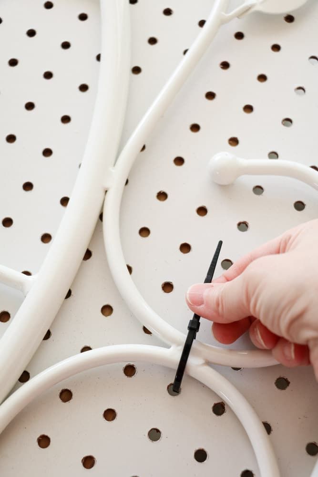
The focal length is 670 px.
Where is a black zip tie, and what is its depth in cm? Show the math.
Location: (193, 327)
Edges: (175, 392), (220, 240)
Apparent size = √((220 − 175)² + (392 − 240)²) = 159 px
Real size ≈ 8.8 cm
Distance from the camera = focal length × real size / apparent size = 670 × 8.8 / 159 = 37.1 cm
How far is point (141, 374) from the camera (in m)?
0.387
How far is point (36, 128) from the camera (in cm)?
45.0
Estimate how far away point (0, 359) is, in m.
0.374
